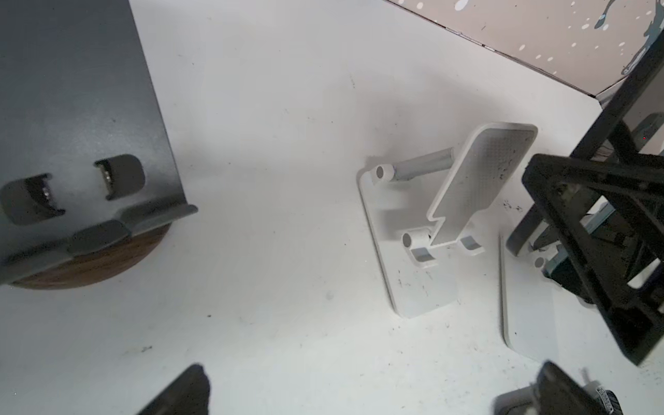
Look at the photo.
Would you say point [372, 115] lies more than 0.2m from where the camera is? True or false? true
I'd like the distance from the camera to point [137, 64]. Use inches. 5.7
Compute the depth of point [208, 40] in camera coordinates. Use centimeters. 26.7
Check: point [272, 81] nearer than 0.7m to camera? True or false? true
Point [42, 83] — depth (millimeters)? 131
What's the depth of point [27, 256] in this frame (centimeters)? 13.7
